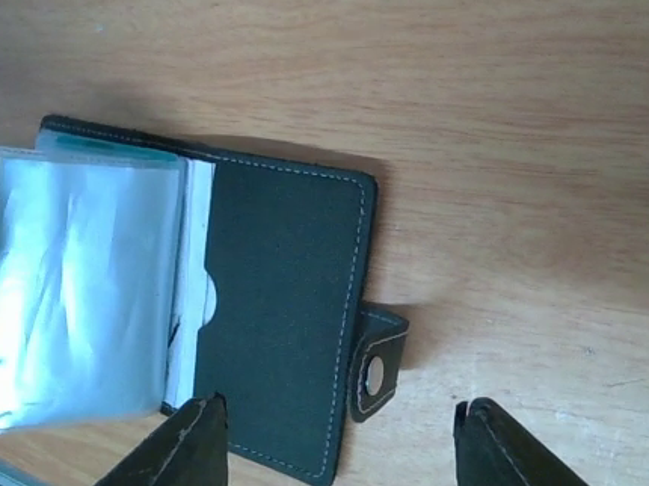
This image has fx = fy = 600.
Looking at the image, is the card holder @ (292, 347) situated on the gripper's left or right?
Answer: My answer: left.
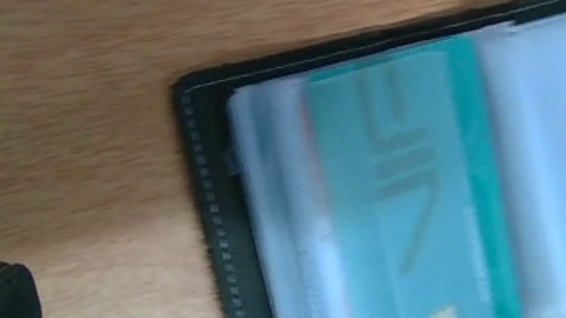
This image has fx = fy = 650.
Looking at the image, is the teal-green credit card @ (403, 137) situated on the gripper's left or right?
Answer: My answer: right.
